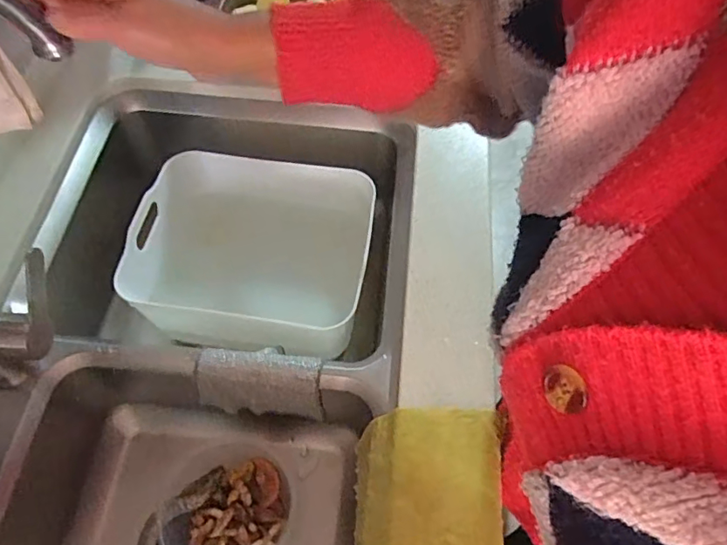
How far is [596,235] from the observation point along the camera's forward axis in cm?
24.9

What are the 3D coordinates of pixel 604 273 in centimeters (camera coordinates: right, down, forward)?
(11.2, 0.0, 24.7)

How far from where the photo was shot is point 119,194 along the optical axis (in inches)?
31.25

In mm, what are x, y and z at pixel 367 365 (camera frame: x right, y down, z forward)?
(5, 101, 576)

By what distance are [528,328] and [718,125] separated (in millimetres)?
123

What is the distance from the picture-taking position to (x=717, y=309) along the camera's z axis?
0.20 metres

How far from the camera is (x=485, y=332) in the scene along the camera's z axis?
1.870ft

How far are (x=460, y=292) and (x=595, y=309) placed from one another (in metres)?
0.35

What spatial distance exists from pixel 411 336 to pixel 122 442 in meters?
0.40

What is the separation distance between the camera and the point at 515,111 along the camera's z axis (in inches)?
16.53

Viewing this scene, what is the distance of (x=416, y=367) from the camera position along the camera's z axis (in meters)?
0.55

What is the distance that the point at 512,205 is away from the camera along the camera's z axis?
64.1 cm

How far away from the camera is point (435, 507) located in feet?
1.57

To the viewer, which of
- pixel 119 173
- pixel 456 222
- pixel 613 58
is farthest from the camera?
pixel 119 173

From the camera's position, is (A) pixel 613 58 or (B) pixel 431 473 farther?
(B) pixel 431 473

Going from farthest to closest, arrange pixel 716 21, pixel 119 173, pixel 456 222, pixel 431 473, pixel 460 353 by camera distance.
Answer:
pixel 119 173 > pixel 456 222 > pixel 460 353 > pixel 431 473 > pixel 716 21

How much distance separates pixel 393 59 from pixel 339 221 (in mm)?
430

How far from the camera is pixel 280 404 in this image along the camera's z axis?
0.62 m

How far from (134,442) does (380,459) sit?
0.35 metres

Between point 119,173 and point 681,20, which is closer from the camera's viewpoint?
point 681,20

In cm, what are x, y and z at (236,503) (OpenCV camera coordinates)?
(-14.1, 25.8, 59.9)

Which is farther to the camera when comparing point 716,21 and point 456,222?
point 456,222

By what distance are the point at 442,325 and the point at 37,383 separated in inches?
16.83
